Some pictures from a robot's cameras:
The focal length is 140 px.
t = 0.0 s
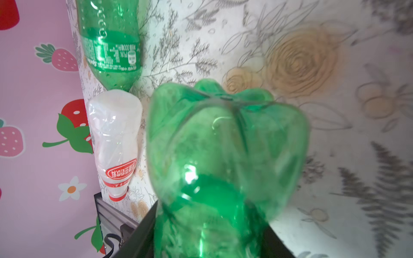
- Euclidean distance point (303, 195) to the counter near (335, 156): 3.1 centimetres
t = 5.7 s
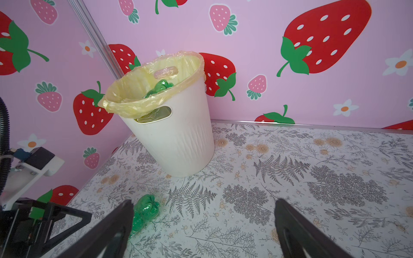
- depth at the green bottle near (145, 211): 37.6 centimetres
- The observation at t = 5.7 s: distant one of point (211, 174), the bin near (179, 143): Point (211, 174)
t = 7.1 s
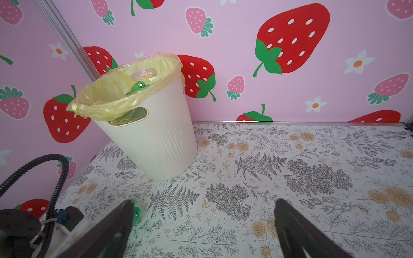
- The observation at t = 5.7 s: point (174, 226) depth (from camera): 39.1 centimetres
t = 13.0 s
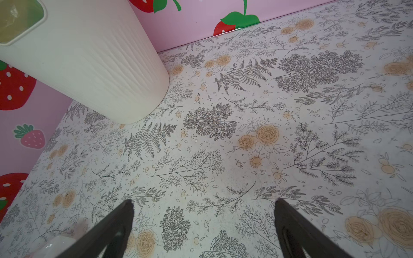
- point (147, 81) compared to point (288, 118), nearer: Point (288, 118)
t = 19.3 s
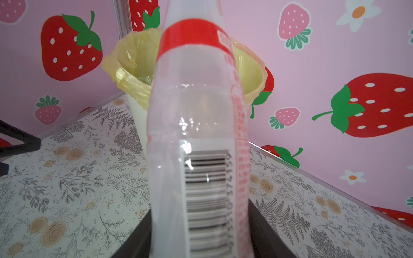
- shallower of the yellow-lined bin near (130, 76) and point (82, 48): The yellow-lined bin near (130, 76)
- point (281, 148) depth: 54.1 centimetres
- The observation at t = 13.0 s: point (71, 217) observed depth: 33.6 centimetres
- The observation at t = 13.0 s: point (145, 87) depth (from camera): 35.7 centimetres
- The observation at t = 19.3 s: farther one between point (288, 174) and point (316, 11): Point (288, 174)
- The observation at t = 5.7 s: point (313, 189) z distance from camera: 37.5 centimetres
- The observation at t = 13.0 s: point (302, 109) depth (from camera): 27.2 centimetres
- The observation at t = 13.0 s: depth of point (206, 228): 23.8 centimetres
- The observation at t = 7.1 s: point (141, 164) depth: 42.9 centimetres
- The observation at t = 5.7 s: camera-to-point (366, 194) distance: 34.2 centimetres
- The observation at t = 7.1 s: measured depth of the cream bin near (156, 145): 38.0 centimetres
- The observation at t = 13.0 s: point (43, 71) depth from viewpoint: 24.5 centimetres
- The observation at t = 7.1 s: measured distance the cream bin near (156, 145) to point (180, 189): 16.3 centimetres
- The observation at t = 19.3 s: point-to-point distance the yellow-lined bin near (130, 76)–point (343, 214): 65.0 centimetres
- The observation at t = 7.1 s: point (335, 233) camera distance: 30.2 centimetres
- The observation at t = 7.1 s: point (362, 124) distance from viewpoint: 49.0 centimetres
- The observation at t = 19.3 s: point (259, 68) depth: 28.4 centimetres
